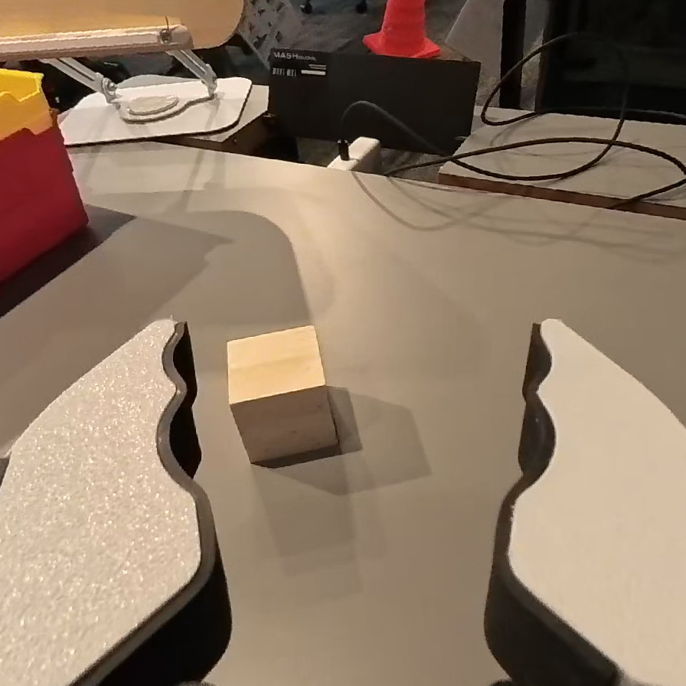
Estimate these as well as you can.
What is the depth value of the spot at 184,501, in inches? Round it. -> 3
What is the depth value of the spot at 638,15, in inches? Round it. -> 47
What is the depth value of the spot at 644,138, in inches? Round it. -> 23
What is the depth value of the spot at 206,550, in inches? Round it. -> 3
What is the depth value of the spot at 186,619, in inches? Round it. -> 3
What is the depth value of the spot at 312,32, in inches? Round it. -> 139
